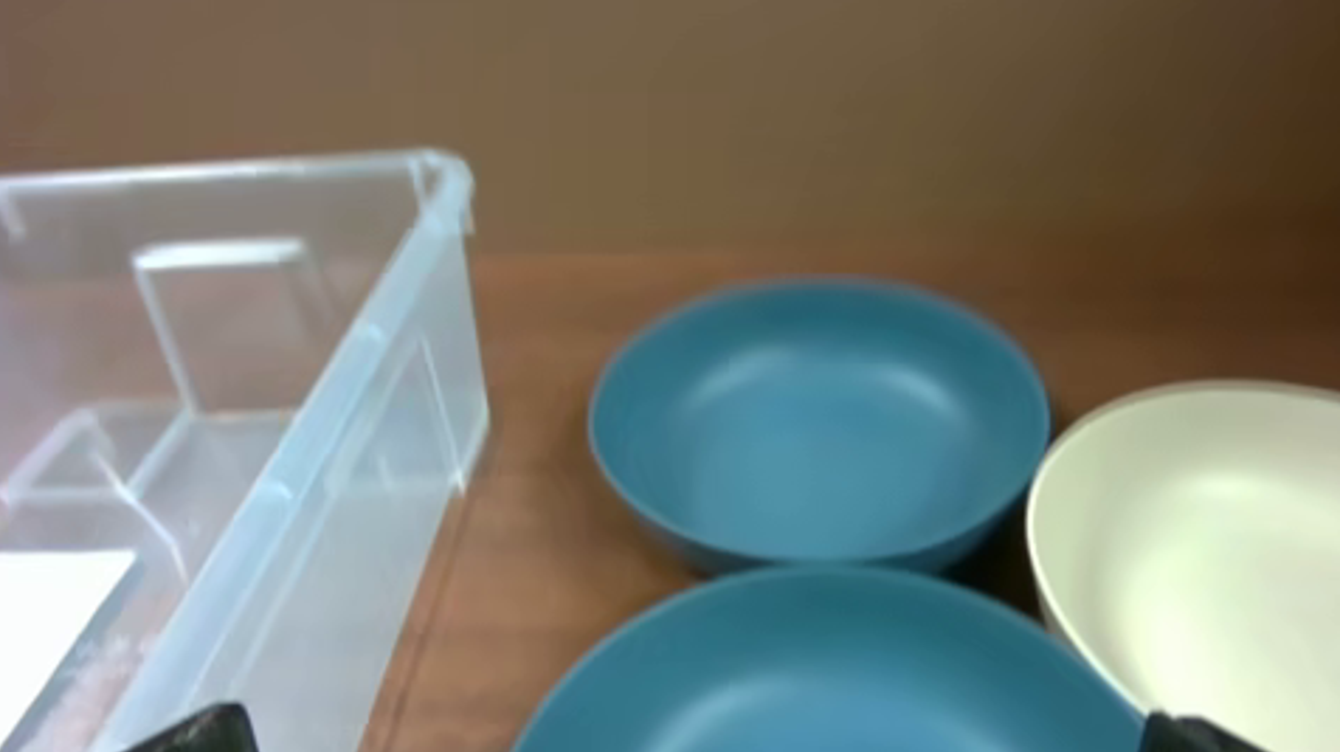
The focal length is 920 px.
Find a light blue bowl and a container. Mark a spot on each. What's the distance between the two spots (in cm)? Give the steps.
Light blue bowl: pixel (820, 409), depth ≈ 46.8 cm
Container: pixel (156, 376), depth ≈ 49.4 cm
Gap in the image plane ≈ 35.9 cm
Depth gap = 49.4 - 46.8 = 2.6 cm
Straight-line distance = √(gap in the image plane² + depth gap²) = √(35.9² + 2.6²) = 36.0 cm
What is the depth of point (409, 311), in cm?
32.9
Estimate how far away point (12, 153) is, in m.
0.60
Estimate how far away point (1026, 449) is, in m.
0.39
